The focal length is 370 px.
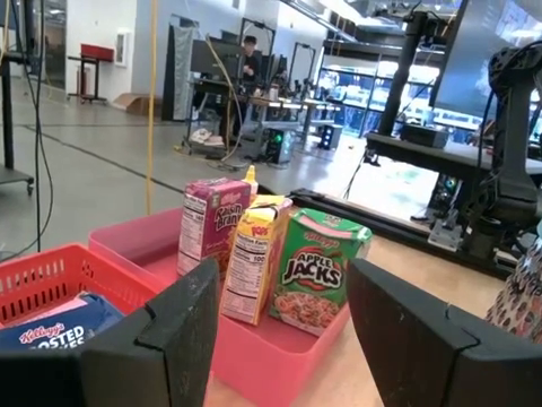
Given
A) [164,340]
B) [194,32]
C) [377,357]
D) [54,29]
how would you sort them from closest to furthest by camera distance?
[164,340], [377,357], [194,32], [54,29]

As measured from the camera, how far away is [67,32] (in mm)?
5705

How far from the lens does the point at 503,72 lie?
674 mm

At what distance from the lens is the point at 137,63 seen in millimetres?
5555

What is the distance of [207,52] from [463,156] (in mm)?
3481

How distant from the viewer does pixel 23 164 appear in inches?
108.23

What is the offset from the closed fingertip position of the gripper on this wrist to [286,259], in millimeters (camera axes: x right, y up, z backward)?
(12, -37, -267)

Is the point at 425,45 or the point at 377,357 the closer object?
the point at 377,357

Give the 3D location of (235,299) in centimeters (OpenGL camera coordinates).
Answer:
(-3.6, -9.5, -36.3)

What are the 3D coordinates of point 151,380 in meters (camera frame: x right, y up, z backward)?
(-0.017, -0.026, -0.052)

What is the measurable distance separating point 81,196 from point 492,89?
2.622m

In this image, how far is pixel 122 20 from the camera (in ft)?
17.684

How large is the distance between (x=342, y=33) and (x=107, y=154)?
142.00 inches

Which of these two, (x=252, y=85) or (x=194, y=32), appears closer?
(x=252, y=85)

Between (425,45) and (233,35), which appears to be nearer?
(425,45)

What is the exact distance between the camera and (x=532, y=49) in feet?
2.057

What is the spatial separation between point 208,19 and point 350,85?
2.315 m

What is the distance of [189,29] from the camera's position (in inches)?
205.78

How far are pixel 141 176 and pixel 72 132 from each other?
1.716 meters

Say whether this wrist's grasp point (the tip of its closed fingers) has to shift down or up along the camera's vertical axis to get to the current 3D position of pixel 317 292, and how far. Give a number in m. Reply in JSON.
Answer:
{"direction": "down", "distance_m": 0.069}

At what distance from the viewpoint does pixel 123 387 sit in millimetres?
43

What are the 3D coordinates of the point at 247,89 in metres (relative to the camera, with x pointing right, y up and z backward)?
(-0.283, 1.350, -4.361)

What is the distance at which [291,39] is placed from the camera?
532.7 cm

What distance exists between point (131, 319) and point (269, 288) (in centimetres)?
33.1

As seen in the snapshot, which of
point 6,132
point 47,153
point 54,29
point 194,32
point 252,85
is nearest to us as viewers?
point 6,132

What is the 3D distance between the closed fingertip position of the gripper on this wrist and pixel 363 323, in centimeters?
2.8

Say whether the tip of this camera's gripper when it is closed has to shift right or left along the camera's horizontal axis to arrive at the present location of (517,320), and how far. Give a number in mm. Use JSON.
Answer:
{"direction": "right", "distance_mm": 171}
